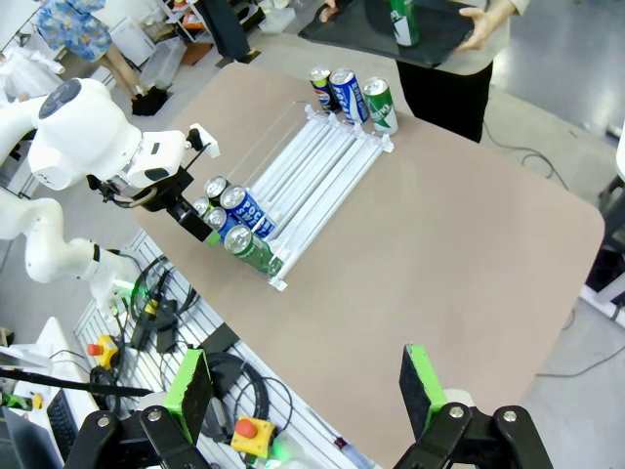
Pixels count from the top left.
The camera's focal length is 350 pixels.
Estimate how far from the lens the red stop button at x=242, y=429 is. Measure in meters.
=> 0.660
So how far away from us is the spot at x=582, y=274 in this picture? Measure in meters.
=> 0.492
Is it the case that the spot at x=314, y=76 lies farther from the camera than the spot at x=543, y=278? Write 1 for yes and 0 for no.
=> 1
